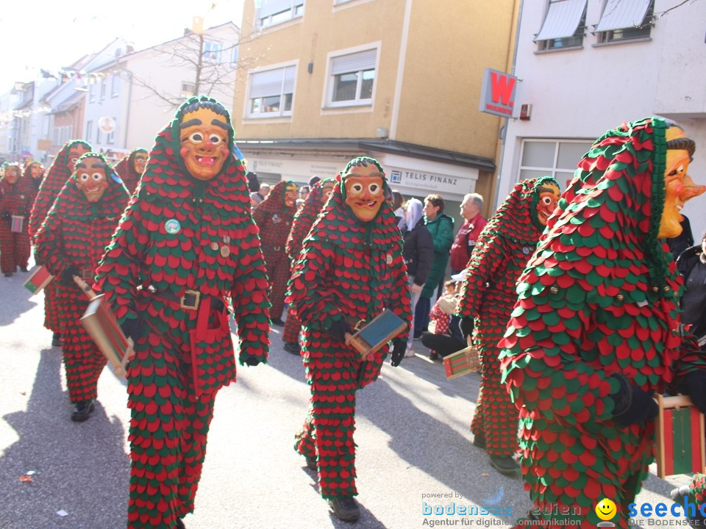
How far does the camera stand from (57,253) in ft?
15.9

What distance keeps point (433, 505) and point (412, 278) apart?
13.7 ft

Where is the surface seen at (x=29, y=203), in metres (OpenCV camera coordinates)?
(-5.95, -1.13, 11.30)

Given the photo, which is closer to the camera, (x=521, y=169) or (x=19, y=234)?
(x=19, y=234)

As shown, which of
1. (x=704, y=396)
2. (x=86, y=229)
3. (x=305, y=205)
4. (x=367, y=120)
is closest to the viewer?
(x=704, y=396)

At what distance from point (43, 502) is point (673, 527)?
12.8 ft

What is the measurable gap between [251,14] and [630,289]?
2249cm

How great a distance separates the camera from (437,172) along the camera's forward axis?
16.0m

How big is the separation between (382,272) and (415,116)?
12.6 meters

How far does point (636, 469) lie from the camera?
98.1 inches

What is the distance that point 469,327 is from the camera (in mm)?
4805

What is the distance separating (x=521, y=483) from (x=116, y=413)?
3.28m

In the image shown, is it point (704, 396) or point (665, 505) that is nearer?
point (704, 396)

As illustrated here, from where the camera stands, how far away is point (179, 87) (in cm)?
3494

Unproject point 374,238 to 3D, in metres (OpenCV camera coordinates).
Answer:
(0.14, -0.17, 3.97)

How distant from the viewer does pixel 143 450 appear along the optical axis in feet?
9.43

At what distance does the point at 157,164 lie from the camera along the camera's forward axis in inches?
125

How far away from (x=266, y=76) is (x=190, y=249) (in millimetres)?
19459

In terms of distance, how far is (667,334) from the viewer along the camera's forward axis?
2472 mm

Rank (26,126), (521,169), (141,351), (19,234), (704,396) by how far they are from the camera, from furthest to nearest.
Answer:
(26,126) > (521,169) > (19,234) > (141,351) > (704,396)

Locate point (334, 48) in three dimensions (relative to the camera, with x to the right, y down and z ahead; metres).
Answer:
(-0.53, -6.37, 17.82)

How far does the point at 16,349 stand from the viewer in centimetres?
657

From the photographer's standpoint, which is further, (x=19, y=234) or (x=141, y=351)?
(x=19, y=234)
